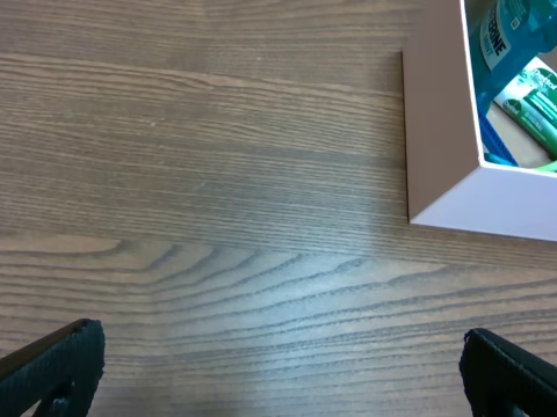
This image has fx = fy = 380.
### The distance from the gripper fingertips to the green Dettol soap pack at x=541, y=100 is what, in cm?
about 35.4 centimetres

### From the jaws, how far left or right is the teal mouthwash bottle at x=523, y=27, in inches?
6.2 inches right

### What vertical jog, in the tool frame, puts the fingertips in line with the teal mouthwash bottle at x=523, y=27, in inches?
2.8 inches up

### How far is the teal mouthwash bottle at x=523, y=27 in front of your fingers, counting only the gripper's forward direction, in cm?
about 19.8 centimetres

